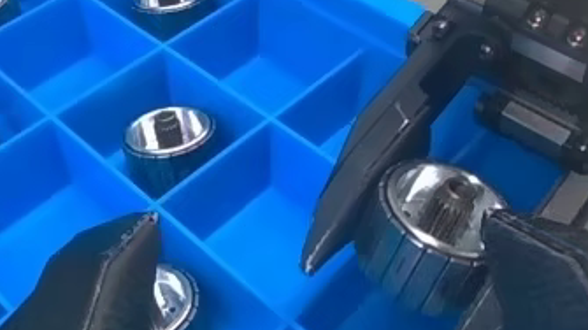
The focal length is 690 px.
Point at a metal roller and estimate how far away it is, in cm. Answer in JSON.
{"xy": [418, 244], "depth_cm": 16.0}
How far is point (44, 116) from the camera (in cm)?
24.8
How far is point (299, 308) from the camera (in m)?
0.20
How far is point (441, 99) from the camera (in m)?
0.19
